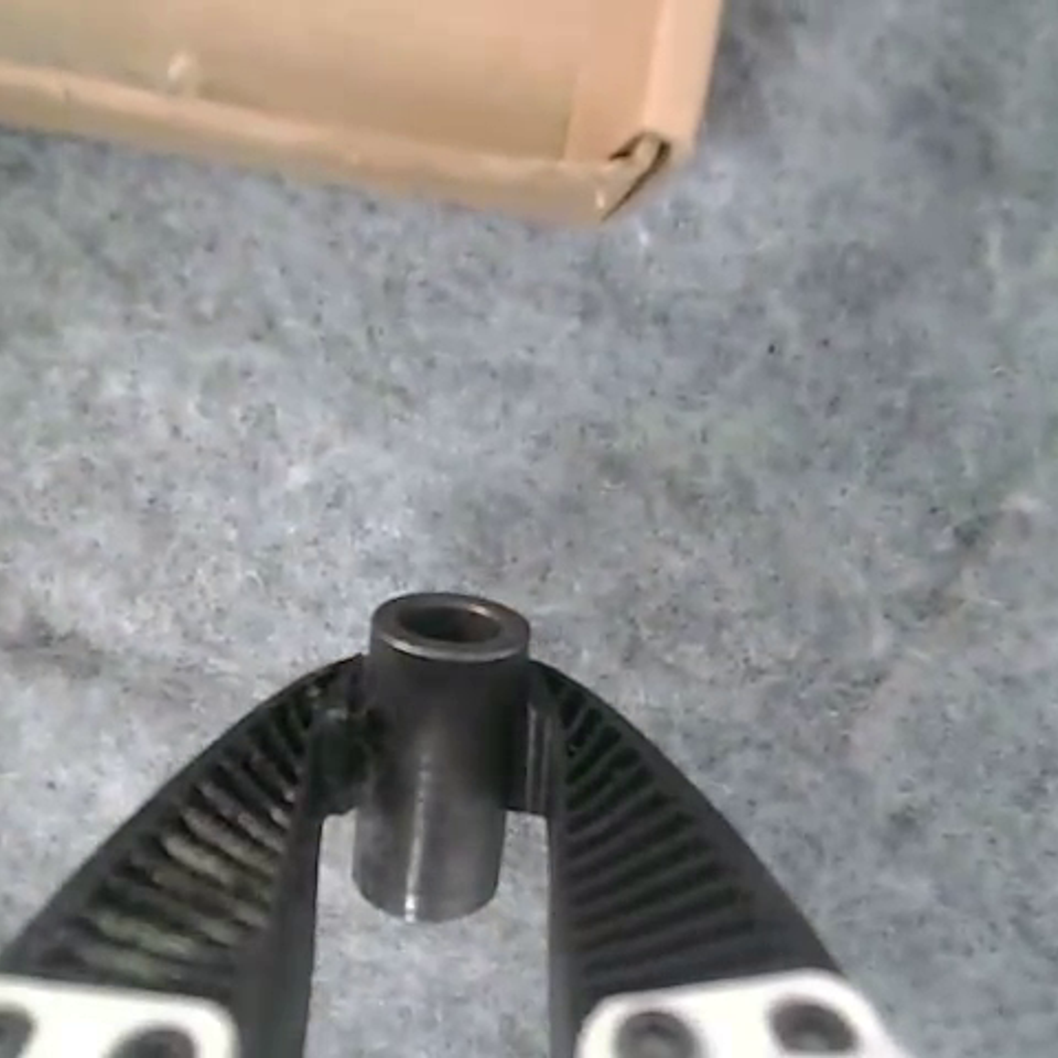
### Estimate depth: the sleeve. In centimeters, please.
about 11.4 cm

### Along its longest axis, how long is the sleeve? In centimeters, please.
about 3.9 cm

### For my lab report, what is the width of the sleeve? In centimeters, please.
about 1.9 cm

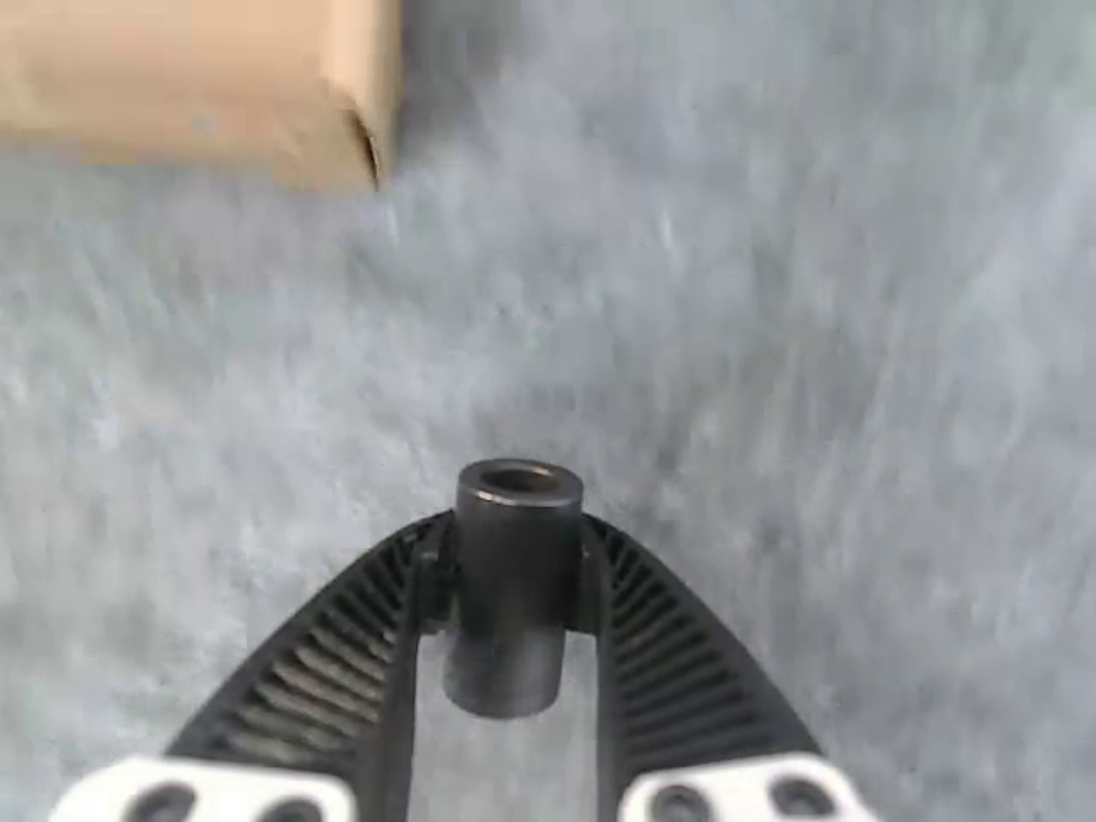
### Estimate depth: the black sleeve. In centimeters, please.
about 11.2 cm

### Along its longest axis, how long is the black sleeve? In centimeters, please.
about 3.9 cm

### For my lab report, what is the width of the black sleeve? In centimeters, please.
about 2.0 cm

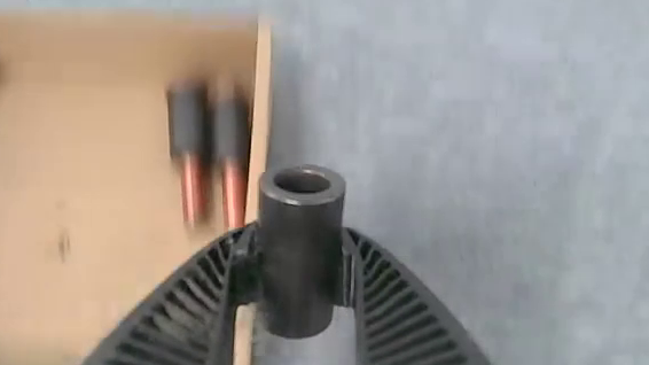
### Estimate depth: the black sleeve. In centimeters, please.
about 11.2 cm

